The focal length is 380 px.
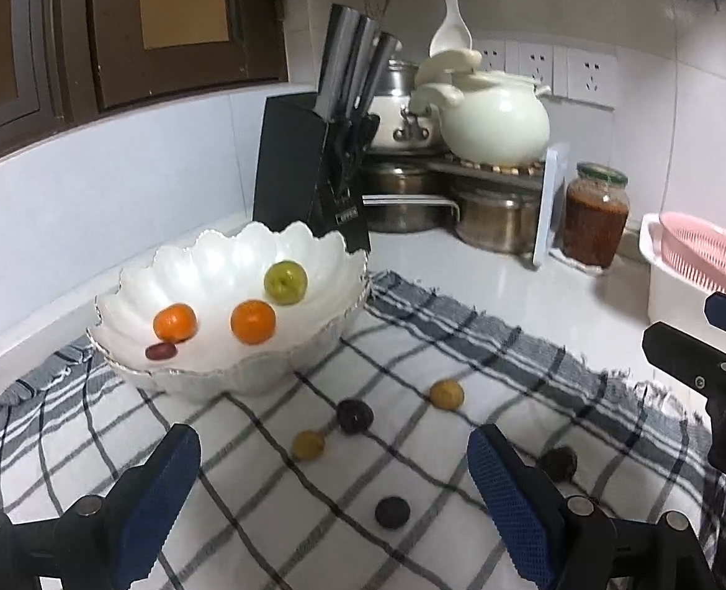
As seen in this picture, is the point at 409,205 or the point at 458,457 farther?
the point at 409,205

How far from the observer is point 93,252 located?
390 mm

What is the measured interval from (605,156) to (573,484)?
53.5 centimetres

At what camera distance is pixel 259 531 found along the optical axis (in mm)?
203

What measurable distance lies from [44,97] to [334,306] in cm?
53.0

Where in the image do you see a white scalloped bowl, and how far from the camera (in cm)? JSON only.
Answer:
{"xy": [189, 381], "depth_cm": 24.5}

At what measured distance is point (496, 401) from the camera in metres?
0.30

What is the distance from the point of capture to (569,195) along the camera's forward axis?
49.2 centimetres

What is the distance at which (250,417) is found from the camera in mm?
291

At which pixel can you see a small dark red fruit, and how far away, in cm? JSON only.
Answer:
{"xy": [159, 352], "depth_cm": 33.5}

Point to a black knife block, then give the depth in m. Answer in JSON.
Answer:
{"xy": [313, 177], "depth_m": 0.434}

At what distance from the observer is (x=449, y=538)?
0.20 meters

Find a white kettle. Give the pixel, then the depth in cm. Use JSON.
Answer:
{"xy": [493, 121], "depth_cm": 42.8}

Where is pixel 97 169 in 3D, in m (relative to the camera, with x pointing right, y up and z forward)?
(-0.315, 0.161, 0.362)

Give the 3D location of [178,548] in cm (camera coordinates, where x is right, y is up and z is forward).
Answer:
(-11.8, -16.3, 18.6)

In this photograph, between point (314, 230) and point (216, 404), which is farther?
point (314, 230)

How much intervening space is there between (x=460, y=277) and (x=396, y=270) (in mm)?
85

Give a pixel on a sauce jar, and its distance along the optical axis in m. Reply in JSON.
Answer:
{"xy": [594, 220], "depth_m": 0.466}

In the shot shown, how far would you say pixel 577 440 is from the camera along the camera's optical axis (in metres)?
0.26

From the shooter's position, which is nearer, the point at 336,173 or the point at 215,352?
the point at 215,352

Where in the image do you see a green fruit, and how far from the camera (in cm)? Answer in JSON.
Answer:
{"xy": [285, 282], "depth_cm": 40.0}

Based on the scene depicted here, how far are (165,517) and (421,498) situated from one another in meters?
0.19

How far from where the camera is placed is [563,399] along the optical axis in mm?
293
